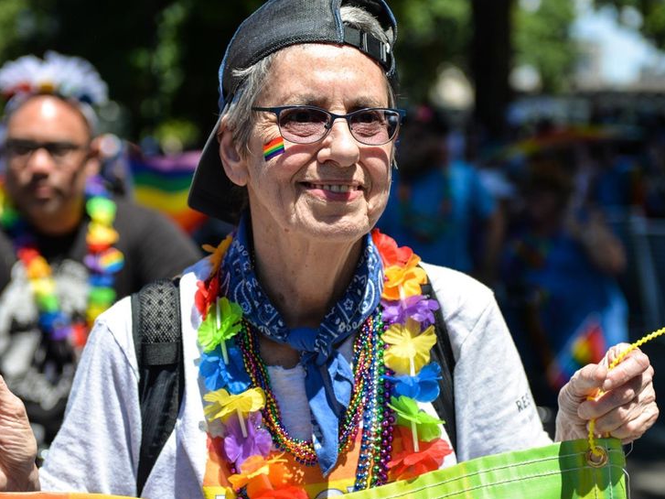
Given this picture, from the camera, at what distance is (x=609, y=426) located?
2119 millimetres

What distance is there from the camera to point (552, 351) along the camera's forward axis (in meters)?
7.43

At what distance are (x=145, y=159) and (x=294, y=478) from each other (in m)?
8.64

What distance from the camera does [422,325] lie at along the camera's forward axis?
2.44 m

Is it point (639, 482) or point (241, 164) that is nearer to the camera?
point (241, 164)

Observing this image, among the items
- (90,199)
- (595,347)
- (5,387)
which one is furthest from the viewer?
(595,347)

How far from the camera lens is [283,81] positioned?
7.51 feet

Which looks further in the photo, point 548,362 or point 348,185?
point 548,362

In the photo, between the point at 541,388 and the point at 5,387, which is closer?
the point at 5,387

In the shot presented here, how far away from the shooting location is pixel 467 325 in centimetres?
245

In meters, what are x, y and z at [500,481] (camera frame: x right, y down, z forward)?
(0.32, 0.44, 2.19)

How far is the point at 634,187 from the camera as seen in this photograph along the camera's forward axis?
14.3 metres

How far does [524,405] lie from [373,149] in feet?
2.12

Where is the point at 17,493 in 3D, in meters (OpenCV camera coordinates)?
(-0.57, 0.44, 2.12)

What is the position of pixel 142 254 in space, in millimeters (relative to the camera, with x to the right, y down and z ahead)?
(-636, 15, 3879)

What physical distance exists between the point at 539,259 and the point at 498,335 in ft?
17.1

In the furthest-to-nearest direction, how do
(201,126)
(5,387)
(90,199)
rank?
(201,126) > (90,199) > (5,387)

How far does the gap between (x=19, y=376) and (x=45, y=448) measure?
0.26 metres

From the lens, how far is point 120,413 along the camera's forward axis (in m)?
2.33

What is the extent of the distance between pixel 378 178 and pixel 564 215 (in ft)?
17.6

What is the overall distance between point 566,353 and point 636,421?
521cm

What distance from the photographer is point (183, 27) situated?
25.1 meters

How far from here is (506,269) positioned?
799 centimetres
